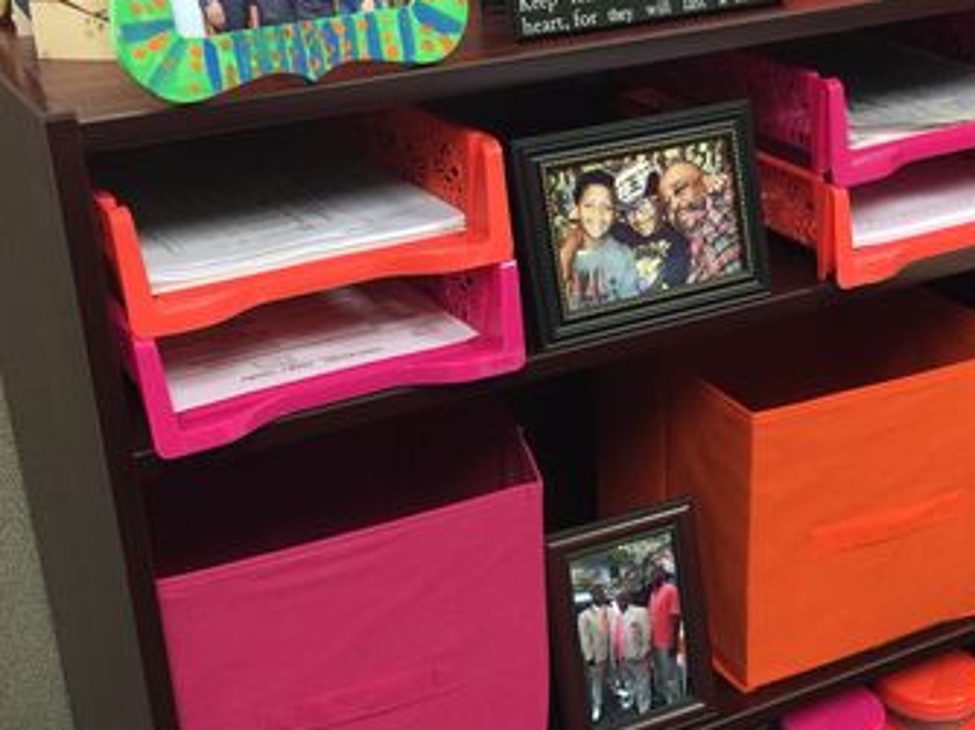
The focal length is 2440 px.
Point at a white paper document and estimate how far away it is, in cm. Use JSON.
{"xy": [272, 220], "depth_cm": 163.1}
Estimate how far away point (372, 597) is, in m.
1.70
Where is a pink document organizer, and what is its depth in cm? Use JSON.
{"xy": [354, 638], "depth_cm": 171.0}
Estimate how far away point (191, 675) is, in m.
1.66
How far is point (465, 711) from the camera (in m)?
1.78
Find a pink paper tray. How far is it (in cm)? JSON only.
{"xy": [958, 36], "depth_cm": 191.7}
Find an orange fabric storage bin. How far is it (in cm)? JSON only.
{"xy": [833, 477], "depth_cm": 187.2}
